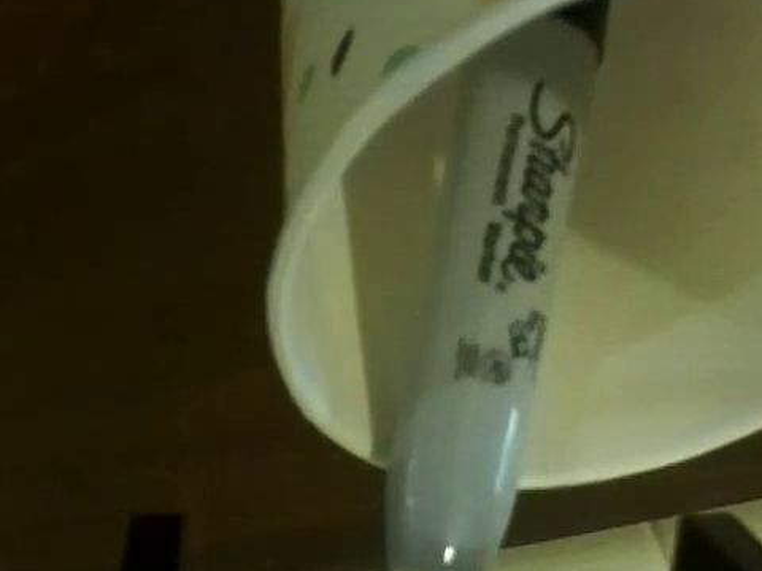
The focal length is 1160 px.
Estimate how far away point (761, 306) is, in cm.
17.8
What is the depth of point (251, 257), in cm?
29.0
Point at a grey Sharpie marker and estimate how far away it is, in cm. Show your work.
Location: (492, 251)
Opposite edges: (434, 272), (550, 294)
Apparent size = sqrt((550 - 434)^2 + (294 - 272)^2) = 118 px
Physical size: about 1.7 cm
Depth = focal length * physical size / apparent size = 1160 * 1.7 / 118 = 16.7 cm
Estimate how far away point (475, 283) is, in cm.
16.9
